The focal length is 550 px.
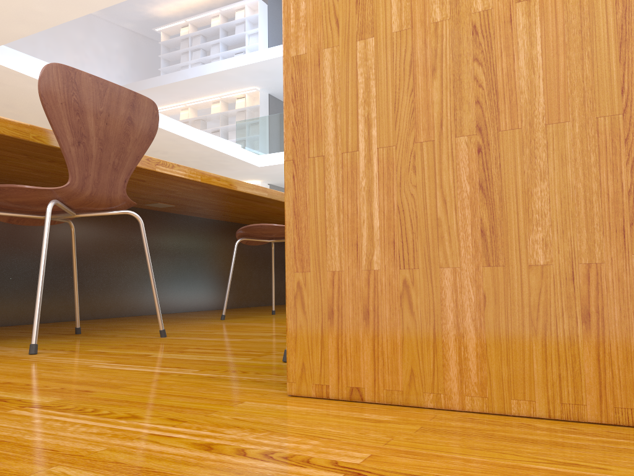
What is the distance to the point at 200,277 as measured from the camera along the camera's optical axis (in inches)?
128

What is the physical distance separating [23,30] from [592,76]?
6317mm

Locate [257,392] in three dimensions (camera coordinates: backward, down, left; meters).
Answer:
(-0.74, 0.21, 0.08)

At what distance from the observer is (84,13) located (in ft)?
17.7

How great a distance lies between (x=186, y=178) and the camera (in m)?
2.10

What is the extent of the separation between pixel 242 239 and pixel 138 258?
723 mm

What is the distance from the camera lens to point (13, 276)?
87.8 inches

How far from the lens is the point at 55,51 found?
1215 centimetres

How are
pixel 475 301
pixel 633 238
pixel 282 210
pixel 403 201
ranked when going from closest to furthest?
pixel 633 238 → pixel 475 301 → pixel 403 201 → pixel 282 210

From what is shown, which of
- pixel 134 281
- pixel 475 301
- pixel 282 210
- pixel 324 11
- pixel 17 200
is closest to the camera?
pixel 475 301

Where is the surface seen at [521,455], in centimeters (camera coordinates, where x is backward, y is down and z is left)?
(-46, 18, -17)

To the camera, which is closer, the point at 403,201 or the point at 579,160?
the point at 579,160

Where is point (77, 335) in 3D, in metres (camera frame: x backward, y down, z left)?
(-1.70, 0.30, 0.74)

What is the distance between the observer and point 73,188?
4.57 feet

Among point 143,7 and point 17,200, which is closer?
point 17,200

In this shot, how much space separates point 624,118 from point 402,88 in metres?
0.24

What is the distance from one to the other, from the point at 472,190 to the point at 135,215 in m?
1.18

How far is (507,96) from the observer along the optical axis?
61 cm

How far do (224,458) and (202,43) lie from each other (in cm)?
1319

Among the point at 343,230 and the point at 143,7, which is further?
the point at 143,7

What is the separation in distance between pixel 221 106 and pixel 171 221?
9772mm

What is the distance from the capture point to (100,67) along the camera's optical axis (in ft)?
43.4

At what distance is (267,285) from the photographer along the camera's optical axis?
3.89 meters
